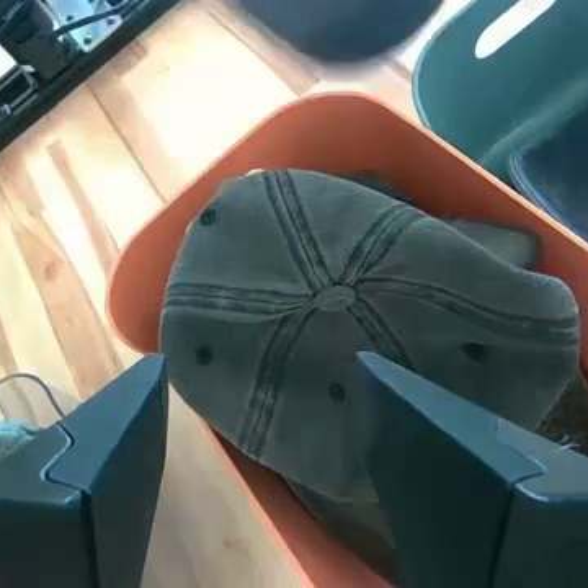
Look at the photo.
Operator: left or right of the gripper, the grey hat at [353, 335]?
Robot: Right.
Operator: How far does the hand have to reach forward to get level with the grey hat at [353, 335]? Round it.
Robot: 0.11 metres.
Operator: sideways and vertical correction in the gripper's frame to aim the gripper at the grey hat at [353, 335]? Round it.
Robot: Right by 0.05 metres, then down by 0.04 metres.
